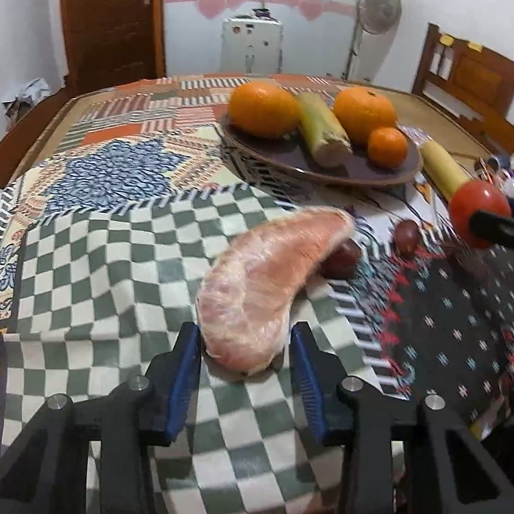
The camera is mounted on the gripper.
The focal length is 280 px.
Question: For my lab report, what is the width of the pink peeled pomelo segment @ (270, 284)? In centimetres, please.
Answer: roughly 3.9 centimetres

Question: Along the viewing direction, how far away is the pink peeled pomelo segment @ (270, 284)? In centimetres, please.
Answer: roughly 12.4 centimetres

